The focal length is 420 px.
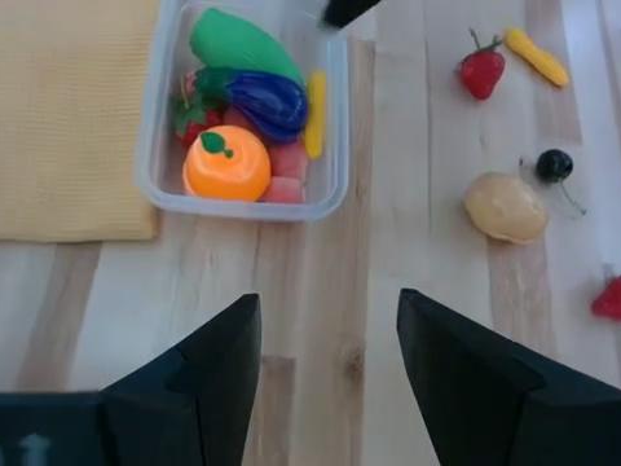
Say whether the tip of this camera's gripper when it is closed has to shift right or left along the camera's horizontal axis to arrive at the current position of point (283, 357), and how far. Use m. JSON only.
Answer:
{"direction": "left", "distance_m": 0.021}

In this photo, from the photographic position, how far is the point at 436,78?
1.163 ft

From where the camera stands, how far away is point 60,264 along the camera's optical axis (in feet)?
0.833

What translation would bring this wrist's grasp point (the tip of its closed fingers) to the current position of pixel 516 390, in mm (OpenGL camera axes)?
(25, -2, 50)

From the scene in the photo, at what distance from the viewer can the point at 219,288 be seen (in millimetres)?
266

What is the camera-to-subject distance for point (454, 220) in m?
0.312

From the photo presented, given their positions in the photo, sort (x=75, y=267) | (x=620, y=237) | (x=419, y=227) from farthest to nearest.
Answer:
(x=620, y=237) → (x=419, y=227) → (x=75, y=267)

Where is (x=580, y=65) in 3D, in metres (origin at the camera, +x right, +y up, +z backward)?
(0.241, 0.150, -0.386)

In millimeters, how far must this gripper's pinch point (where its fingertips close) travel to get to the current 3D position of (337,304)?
169

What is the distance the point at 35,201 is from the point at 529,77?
1.301 ft

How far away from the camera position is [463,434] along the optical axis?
7.5 centimetres

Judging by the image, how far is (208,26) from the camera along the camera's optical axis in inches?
10.91

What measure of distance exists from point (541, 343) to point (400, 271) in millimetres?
108

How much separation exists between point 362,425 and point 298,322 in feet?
0.238

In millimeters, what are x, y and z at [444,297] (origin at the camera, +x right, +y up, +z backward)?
(91, -44, -291)

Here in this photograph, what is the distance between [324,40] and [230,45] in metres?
0.105

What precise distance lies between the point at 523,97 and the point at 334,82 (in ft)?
0.620

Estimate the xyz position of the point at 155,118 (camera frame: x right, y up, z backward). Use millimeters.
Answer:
(-91, 67, -243)

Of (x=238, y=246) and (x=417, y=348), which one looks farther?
(x=238, y=246)

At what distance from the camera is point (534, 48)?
1.211 ft

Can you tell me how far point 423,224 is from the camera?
0.307 m

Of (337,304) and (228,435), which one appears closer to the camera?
(228,435)

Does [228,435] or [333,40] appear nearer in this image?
[228,435]

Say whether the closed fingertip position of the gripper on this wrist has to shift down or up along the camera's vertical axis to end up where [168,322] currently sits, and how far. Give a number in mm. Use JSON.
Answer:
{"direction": "down", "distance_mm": 35}

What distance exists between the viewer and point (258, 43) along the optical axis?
280 millimetres

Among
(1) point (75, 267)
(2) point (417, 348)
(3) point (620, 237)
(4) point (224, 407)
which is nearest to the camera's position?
(4) point (224, 407)

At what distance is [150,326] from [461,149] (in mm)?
261
